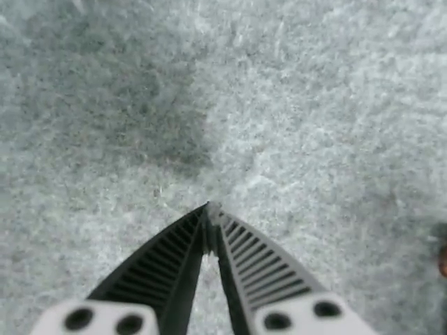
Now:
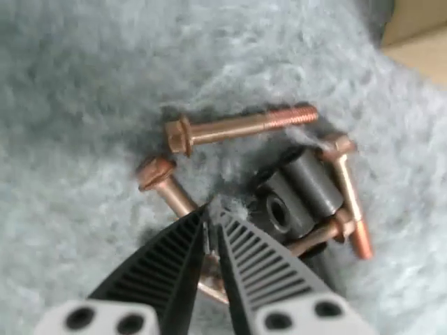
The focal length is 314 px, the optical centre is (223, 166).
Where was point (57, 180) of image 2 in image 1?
[359, 256]
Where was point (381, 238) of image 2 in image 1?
out of view
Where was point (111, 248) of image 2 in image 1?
[395, 323]
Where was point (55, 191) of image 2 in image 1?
[355, 266]
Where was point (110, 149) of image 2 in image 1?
[411, 231]
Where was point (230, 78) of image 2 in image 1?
out of view
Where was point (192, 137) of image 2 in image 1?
out of view
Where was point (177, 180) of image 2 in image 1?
out of view
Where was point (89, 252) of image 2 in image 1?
[375, 324]
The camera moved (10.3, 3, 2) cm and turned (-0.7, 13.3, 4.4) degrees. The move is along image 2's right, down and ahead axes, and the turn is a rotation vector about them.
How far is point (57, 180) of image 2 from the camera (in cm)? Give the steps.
In image 1: (359, 256)
Lens distortion: small
Corrected for the turn = (359, 256) rotated by (0.7, -13.3, -4.4) degrees = (285, 238)
Parallax in x = 285 - 57 = 228 px
Pixels from centre = 285 - 223 = 62 px
Depth = (focal length * move right - pixels from centre * move ahead) / parallax = (314 * 10.3 - 62 * 2) / 228 = (3234.2 - 124) / 228 = 3110.2 / 228 = 13.6 cm
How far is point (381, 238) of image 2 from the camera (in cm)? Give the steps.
In image 1: out of view, so can't triangulate
Depth by eye ≈ 17.8 cm
